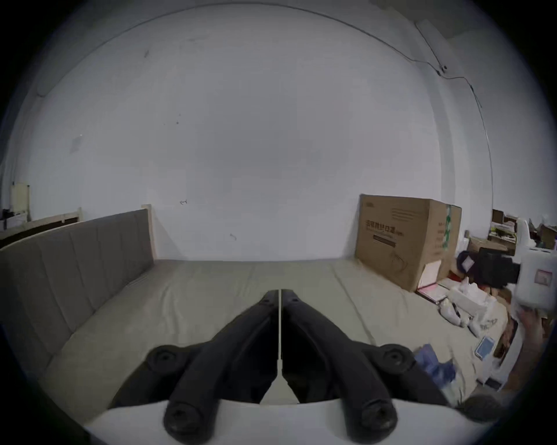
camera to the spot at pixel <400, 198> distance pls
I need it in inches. 30.8 in
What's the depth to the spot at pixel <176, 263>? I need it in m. 0.932 m
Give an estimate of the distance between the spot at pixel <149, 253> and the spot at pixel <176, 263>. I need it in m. 0.205 m
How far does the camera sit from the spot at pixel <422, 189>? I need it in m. 1.300 m
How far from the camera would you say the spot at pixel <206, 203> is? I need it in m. 0.982 m
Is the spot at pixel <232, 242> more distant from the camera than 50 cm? yes
